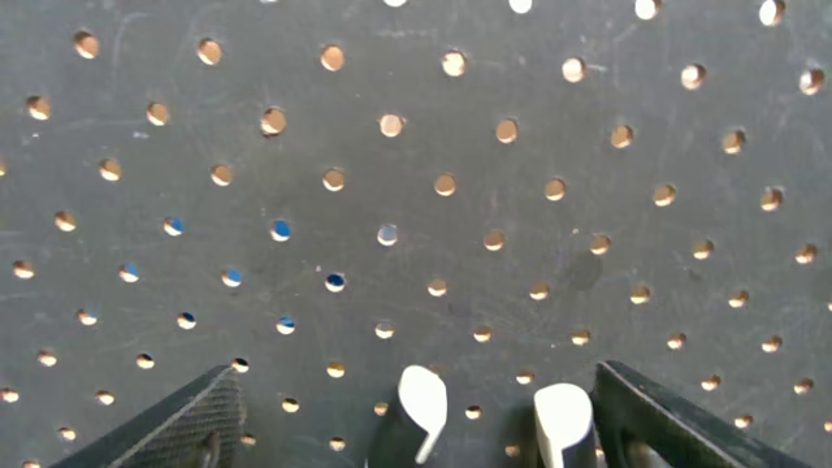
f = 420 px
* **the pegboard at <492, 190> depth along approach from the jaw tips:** 2.4 centimetres
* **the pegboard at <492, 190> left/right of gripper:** right
